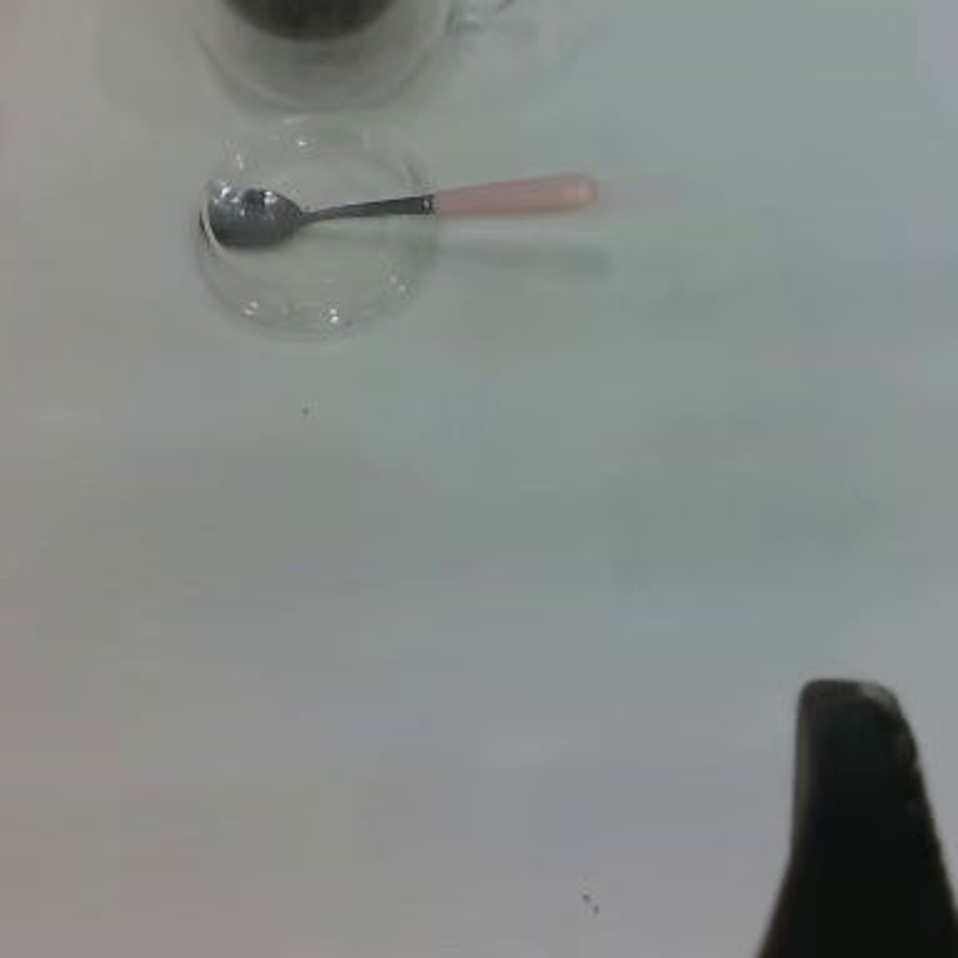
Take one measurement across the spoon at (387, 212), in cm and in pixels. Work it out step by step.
Actual size ≈ 13.6 cm
Edges: (208, 219), (582, 205)
Size in the image = √((582 - 208)² + (219 - 205)²) = 374 px
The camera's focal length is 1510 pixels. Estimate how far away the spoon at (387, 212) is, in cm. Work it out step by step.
Distance from the camera = focal length · actual size / size in the image = 1510 · 13.6 / 374 = 54.9 cm
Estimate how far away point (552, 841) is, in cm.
44.8
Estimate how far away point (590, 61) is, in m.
0.59
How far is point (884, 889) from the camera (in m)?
0.09
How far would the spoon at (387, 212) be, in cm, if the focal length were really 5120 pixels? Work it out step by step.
Distance from the camera = focal length · actual size / size in the image = 5120 · 13.6 / 374 = 186.2 cm
